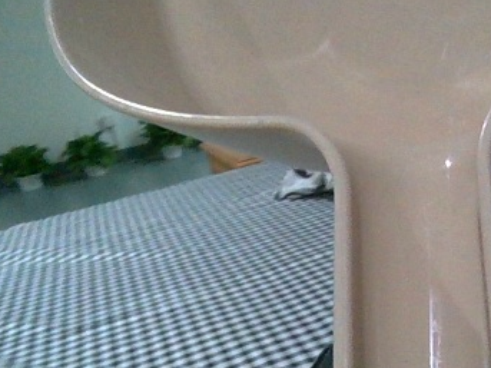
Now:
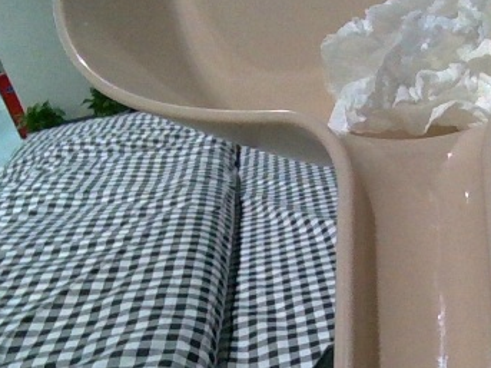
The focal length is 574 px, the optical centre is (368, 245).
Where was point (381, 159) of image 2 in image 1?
moved
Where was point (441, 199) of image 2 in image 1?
moved
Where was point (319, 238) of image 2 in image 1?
hidden
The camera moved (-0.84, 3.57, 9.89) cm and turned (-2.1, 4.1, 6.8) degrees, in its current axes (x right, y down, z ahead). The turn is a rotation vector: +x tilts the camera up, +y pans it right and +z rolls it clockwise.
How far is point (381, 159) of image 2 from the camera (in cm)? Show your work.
In image 1: it moved, so can't triangulate
Depth by eye ~ 10.7 cm
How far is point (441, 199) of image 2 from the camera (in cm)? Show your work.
In image 1: it moved, so can't triangulate
Depth by eye ~ 10.1 cm
